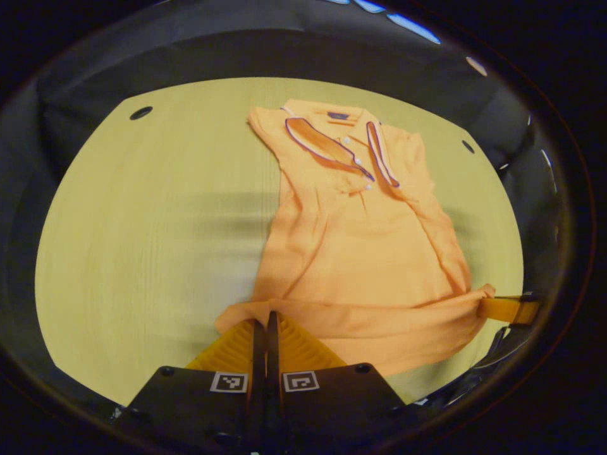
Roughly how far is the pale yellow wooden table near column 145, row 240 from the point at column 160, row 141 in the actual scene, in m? 0.223m
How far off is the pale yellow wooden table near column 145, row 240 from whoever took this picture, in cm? 20.5cm
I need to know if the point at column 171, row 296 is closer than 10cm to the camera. no
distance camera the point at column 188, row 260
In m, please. 0.205m
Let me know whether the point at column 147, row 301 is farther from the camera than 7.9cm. yes
